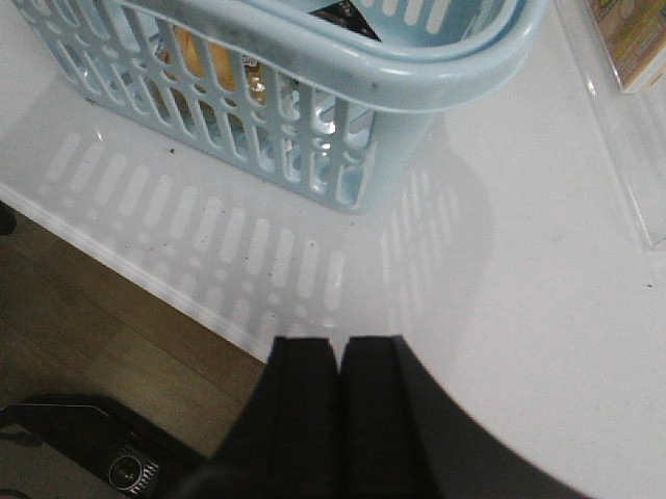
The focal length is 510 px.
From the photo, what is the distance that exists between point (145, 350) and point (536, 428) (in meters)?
0.92

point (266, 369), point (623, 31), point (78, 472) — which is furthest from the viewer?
point (78, 472)

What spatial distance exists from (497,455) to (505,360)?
0.28 metres

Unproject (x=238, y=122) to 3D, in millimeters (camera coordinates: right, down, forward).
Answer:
(-58, -74, 328)

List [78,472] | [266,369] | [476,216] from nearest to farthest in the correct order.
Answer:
1. [266,369]
2. [476,216]
3. [78,472]

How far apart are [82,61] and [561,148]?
0.35 meters

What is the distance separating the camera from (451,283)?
14.05 inches

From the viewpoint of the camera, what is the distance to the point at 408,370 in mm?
97

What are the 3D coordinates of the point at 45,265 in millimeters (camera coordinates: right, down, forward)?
(-622, 62, 1131)

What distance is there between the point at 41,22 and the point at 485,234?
31.8 cm

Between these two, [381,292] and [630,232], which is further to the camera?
[630,232]

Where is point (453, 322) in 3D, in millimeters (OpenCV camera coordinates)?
(83, 58, 346)

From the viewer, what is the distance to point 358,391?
0.09m

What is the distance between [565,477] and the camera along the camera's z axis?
1.022 ft

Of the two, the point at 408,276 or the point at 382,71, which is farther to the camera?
the point at 408,276

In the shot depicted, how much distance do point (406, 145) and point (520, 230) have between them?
0.15m

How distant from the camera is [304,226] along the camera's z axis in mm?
365

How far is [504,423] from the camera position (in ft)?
1.05

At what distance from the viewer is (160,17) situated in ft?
0.69

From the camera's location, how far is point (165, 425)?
1025 millimetres

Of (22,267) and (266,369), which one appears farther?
(22,267)

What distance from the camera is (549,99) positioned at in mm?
431

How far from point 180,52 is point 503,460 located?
0.827ft
